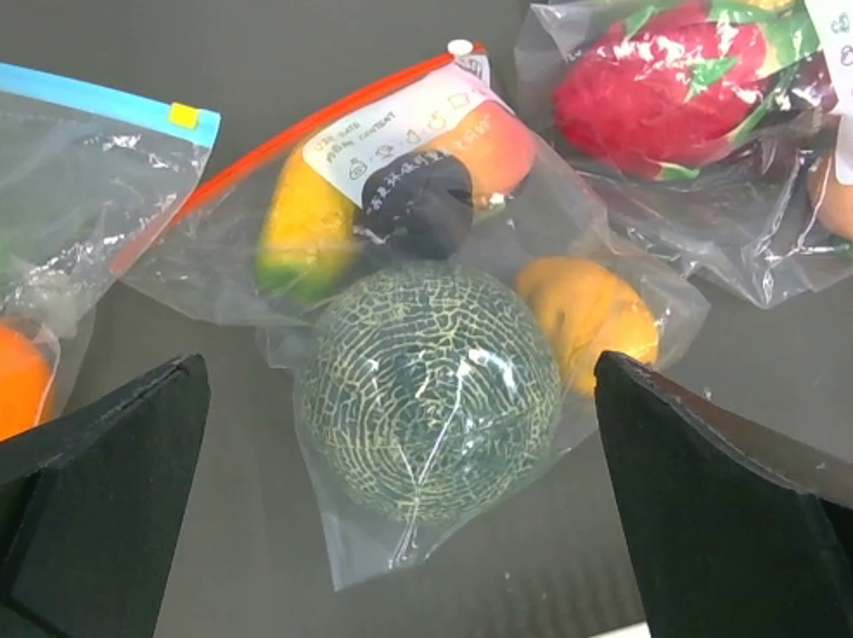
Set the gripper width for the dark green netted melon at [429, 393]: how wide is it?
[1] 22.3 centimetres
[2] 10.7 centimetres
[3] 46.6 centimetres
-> 2
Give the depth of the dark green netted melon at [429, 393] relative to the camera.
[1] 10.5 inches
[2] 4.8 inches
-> 1
